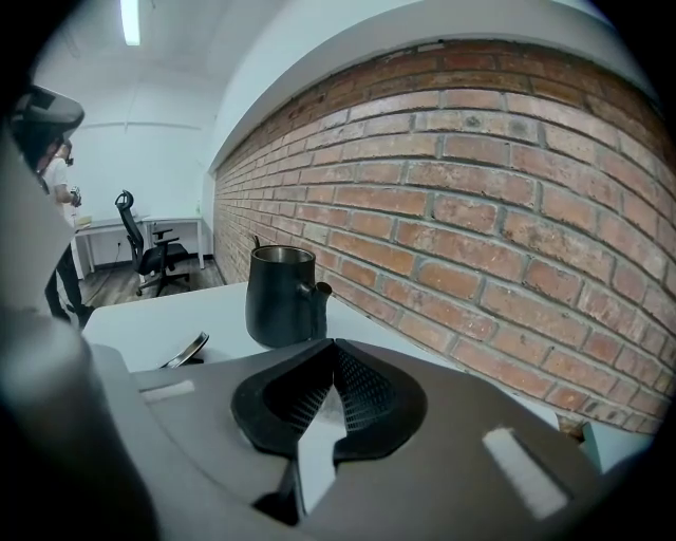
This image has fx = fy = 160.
Prompt: What's the camera's distance to pixel [348, 141]? Roughly is fine. Tell me briefly.
Response: 14 inches, roughly.

Prompt: Does the camera see pixel [417, 171] from a shorter distance than pixel [331, 275]? Return a boolean.
Response: True

Prompt: how about pixel [391, 310], is it farther than 26 inches from the camera
Return a boolean.
Response: False

Prompt: Okay, pixel [260, 187] versus pixel [400, 308]: which one's closer to the camera? Answer in a sentence.
Response: Pixel [400, 308] is nearer the lens.

Prompt: I need to know if pixel [323, 246] is closer than 30 inches to the camera. Return a boolean.
Response: True

Prompt: Measure the straight-line distance from pixel [400, 308] to pixel [348, 141]. Roughly is fine. Answer in a sentence.
Response: I'd say 17 inches.

Prompt: What is the true 3D distance from pixel [331, 275] to pixel [417, 171]? Roughly is fine. Answer in a sentence.
Response: I'd say 13 inches.

